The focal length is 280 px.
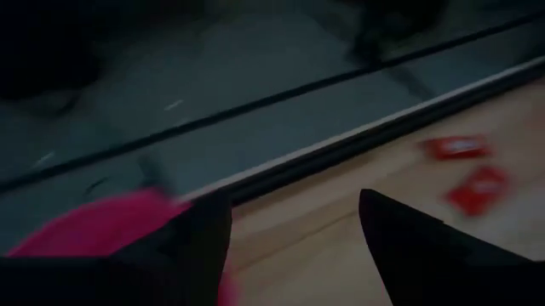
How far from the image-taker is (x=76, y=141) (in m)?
1.474

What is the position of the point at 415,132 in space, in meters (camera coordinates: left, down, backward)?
(-0.196, -0.032, -0.381)

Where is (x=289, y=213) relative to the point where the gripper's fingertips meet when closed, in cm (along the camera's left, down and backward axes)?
(-0.7, 4.5, -19.5)

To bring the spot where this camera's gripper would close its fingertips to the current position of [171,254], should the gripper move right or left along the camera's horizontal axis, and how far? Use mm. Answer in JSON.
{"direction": "left", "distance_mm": 32}

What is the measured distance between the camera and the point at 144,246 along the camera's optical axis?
63 mm

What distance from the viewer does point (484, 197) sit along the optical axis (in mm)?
306

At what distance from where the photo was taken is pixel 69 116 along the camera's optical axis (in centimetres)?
159.0

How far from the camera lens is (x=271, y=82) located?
1779 millimetres

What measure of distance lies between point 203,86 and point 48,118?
90.4 centimetres

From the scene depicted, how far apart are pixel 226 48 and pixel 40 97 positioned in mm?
1233

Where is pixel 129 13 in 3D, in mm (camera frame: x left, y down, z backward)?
(1260, -1242, -2376)

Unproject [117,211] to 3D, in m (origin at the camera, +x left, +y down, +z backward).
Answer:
(0.108, 0.039, -0.189)

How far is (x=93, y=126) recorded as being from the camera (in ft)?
5.057

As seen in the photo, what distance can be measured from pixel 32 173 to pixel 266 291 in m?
1.612

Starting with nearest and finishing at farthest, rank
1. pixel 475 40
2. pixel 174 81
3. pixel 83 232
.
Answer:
pixel 83 232 → pixel 174 81 → pixel 475 40

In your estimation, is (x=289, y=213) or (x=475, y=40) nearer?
(x=289, y=213)

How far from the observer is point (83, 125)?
154.6 cm

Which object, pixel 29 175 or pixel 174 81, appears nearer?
pixel 29 175

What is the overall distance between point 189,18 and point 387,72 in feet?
5.500

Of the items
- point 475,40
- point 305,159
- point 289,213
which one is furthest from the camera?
point 475,40

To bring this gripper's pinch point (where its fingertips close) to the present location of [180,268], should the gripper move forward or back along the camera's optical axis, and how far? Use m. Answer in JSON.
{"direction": "back", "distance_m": 0.048}

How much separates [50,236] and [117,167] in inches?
53.39

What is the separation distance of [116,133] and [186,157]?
458 millimetres

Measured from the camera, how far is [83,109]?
5.351 ft

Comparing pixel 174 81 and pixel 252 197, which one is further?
pixel 174 81

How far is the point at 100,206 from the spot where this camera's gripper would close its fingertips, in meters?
0.148

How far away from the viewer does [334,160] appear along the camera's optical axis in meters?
0.342
